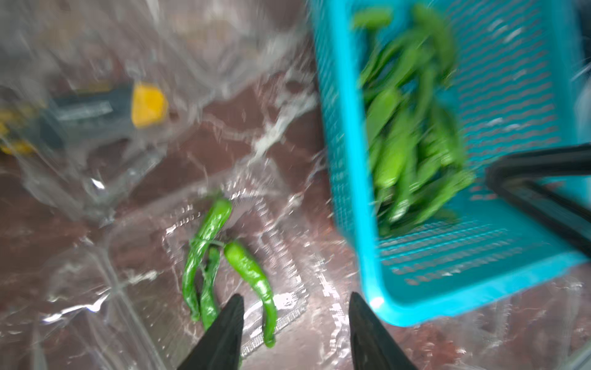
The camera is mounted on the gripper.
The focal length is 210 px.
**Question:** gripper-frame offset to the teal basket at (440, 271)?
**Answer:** Right by 11.6 cm, down by 4.5 cm, forward by 5.6 cm

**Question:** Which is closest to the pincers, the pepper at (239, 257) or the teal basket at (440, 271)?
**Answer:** The pepper

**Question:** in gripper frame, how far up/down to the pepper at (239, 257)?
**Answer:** Down by 5.4 cm

